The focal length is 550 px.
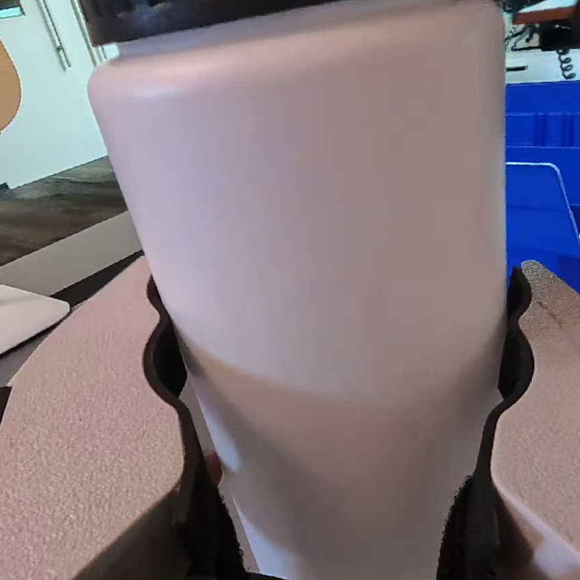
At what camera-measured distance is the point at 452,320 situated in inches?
3.49

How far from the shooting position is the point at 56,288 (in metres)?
0.538

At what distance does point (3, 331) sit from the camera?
462 millimetres

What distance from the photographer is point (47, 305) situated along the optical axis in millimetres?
490

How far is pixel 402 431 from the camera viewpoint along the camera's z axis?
0.312ft
